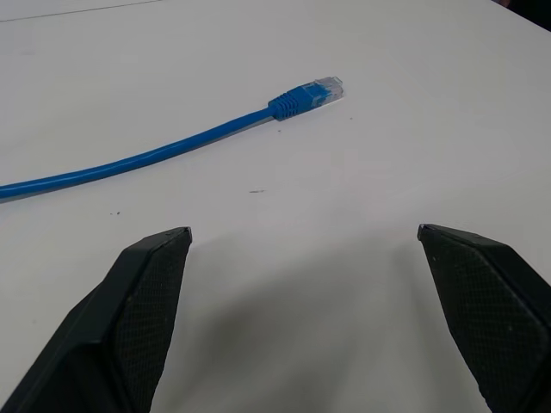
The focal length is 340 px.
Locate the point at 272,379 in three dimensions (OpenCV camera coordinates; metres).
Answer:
(0.000, 0.052, 0.102)

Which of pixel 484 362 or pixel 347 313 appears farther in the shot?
pixel 347 313

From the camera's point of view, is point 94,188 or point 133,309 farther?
point 94,188

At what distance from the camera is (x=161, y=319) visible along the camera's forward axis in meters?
0.075

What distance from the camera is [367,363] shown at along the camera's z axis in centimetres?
10.7

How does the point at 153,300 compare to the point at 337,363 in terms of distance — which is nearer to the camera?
the point at 153,300

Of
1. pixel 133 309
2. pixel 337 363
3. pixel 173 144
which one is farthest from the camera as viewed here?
pixel 173 144

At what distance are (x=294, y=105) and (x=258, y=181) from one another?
2.00 inches

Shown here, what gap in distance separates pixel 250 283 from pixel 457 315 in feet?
0.212

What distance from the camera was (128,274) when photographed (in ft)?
0.221

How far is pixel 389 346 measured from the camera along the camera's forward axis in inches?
4.32

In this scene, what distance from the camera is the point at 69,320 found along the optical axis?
0.060 metres

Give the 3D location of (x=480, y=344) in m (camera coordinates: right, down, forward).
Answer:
(0.044, 0.029, 0.071)

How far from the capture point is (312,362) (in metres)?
0.107

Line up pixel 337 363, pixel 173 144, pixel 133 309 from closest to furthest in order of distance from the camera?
pixel 133 309 → pixel 337 363 → pixel 173 144

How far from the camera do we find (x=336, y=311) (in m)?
0.116

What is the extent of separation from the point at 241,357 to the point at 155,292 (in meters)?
0.043

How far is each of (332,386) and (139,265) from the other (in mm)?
71

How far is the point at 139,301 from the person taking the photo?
6.6cm

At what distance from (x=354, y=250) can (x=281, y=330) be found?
41 millimetres

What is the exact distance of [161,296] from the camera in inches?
3.00

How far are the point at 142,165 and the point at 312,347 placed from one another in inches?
3.97

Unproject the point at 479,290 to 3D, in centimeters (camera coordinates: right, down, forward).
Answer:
(4.5, 1.8, 7.2)
